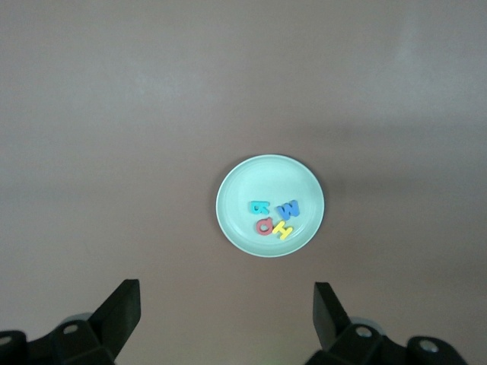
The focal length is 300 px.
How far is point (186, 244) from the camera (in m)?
0.60
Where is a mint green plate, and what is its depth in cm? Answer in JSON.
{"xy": [275, 179], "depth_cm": 55.6}
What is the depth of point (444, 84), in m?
0.51
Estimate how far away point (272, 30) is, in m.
0.49
